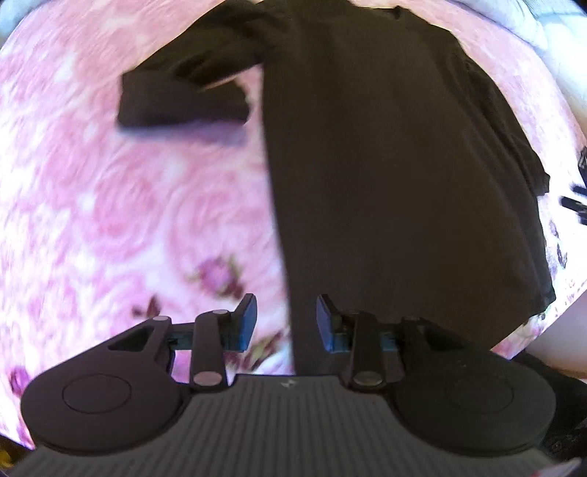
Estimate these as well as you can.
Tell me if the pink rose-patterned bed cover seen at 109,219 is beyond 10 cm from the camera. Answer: yes
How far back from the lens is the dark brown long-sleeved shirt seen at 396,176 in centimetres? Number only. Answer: 29.1
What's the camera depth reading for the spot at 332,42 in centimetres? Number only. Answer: 32.6
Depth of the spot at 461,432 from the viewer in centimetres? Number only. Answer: 3.6
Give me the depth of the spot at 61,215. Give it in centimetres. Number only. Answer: 20.4
